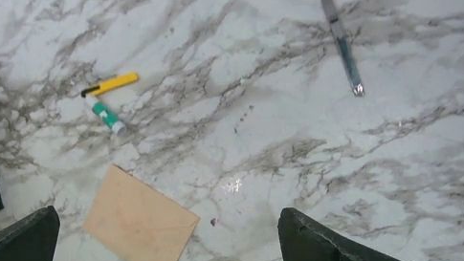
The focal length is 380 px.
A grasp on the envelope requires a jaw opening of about 109 millimetres.
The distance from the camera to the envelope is 530 millimetres.
